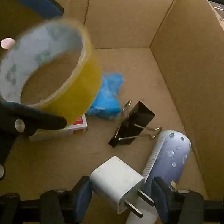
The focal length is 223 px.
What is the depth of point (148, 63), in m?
0.27
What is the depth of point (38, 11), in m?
0.15
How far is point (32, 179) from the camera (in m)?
0.18
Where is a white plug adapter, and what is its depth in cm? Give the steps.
Location: (117, 184)
Endpoints: (109, 203), (137, 172)
Apparent size = sqrt((137 - 109)^2 + (203 - 172)^2) = 42 px
True size: about 2.6 cm
Depth = focal length * true size / apparent size = 223 * 2.6 / 42 = 13.8 cm
